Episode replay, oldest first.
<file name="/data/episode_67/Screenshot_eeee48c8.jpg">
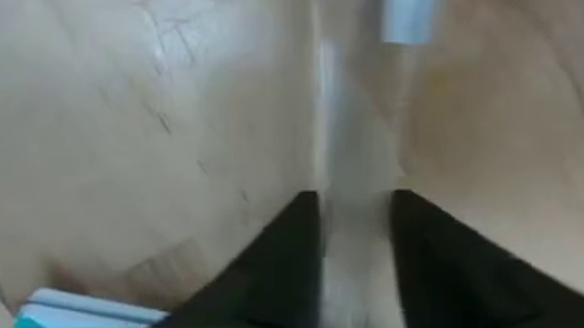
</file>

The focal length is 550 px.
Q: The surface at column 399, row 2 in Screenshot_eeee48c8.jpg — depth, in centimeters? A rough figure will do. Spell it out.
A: Nine centimetres.
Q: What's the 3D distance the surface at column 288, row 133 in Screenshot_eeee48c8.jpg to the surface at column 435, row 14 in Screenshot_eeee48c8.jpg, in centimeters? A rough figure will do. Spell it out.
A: Three centimetres.
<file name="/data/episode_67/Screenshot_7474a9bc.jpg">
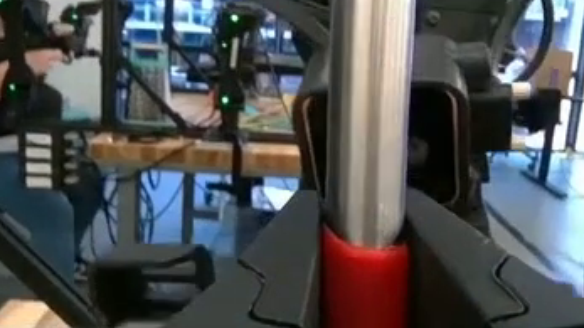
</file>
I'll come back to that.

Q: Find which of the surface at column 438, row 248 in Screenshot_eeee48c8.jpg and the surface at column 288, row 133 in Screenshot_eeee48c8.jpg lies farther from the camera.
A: The surface at column 288, row 133 in Screenshot_eeee48c8.jpg.
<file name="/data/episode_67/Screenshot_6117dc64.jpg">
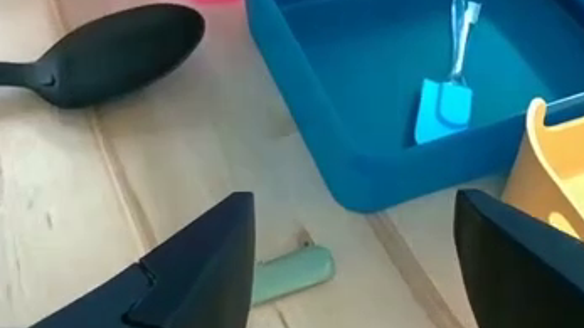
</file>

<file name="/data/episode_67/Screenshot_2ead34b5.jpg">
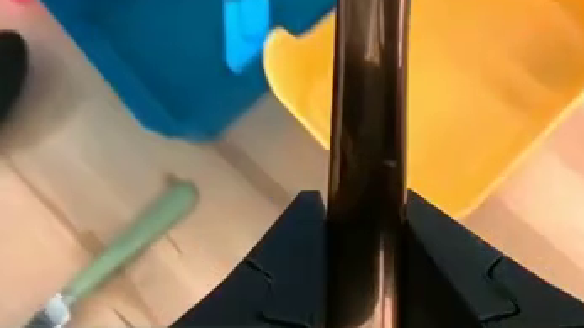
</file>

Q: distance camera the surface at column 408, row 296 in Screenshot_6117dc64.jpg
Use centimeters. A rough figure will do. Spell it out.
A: Twenty-seven centimetres.
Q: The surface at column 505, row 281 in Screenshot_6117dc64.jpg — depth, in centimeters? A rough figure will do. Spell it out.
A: Eight centimetres.
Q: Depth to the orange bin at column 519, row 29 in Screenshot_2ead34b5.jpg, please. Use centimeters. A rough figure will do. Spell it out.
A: Thirty-six centimetres.
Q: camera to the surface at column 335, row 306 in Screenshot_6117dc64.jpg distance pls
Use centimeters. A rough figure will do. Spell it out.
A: Twenty-seven centimetres.
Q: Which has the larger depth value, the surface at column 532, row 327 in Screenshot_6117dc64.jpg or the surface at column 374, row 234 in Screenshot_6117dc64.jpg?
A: The surface at column 374, row 234 in Screenshot_6117dc64.jpg.
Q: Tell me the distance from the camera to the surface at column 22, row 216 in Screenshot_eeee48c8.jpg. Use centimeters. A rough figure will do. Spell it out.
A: Eleven centimetres.
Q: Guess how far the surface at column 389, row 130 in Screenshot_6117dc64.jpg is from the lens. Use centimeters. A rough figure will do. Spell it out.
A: Thirty-three centimetres.
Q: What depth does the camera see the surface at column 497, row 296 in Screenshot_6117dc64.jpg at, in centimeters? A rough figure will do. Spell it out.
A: Nine centimetres.
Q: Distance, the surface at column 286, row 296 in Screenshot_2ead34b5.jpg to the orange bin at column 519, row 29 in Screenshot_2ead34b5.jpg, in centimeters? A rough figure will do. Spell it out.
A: Thirty-five centimetres.
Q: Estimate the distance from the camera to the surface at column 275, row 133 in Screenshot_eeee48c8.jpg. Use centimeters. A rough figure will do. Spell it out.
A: Ten centimetres.
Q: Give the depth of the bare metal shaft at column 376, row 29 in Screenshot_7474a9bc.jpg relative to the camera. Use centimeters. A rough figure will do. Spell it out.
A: Eight centimetres.
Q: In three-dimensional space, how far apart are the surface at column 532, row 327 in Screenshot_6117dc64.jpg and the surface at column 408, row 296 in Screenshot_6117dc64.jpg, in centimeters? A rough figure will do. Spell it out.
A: Twenty centimetres.
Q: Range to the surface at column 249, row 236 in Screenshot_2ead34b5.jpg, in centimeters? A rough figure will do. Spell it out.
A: Thirty-six centimetres.
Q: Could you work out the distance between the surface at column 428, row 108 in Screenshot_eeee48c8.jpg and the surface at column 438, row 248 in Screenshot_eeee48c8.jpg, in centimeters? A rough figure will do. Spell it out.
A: Three centimetres.
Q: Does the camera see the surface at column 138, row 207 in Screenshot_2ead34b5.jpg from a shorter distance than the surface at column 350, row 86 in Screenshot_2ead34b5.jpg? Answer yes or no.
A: No.
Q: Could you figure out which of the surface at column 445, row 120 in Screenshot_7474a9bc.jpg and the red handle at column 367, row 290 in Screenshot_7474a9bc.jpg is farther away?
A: The surface at column 445, row 120 in Screenshot_7474a9bc.jpg.
